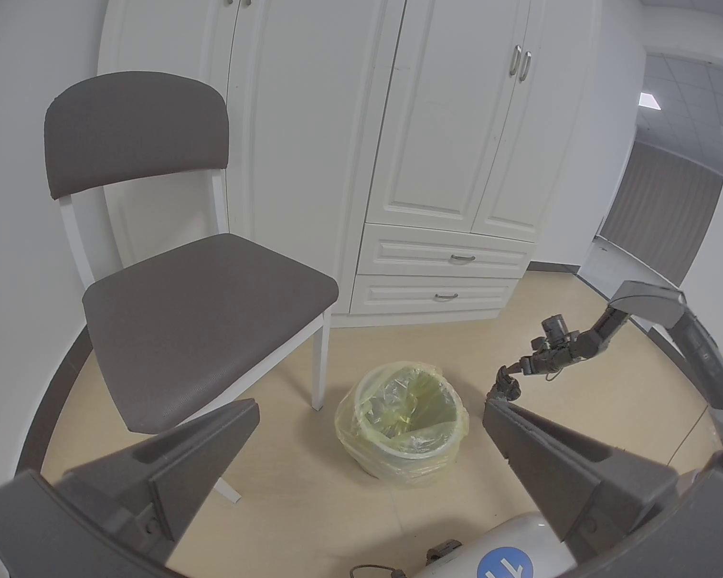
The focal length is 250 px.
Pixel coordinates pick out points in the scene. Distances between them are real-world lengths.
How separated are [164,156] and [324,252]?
0.499m

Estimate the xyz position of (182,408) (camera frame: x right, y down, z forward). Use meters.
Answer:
(-0.188, 0.126, 0.212)

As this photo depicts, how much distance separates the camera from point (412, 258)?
845 millimetres

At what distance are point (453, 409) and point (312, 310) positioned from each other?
1.214 ft

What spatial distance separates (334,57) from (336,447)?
0.983 m

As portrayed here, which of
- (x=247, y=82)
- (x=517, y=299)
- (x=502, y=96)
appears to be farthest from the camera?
(x=517, y=299)

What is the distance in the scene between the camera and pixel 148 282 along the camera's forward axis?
35.3 centimetres

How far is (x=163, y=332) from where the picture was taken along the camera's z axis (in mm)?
280

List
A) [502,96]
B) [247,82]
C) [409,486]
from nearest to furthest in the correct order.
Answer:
1. [409,486]
2. [247,82]
3. [502,96]

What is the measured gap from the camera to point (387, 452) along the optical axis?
1.273 ft

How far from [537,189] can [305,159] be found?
2.777 feet

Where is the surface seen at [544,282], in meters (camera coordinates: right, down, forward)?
(1.481, -0.048, 1.720)

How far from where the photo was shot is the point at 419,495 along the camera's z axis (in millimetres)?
502

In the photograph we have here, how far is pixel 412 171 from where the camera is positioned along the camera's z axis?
66.9 centimetres

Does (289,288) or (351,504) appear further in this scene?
(351,504)

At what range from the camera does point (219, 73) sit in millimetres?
415

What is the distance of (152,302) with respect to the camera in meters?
0.319

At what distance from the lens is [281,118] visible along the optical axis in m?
0.517

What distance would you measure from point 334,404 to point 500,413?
2.307ft

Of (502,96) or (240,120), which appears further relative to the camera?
(502,96)

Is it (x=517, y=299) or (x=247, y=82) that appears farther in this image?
(x=517, y=299)

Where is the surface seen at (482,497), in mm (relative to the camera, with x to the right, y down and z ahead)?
(316, 557, 493)

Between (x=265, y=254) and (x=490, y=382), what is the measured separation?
883 millimetres
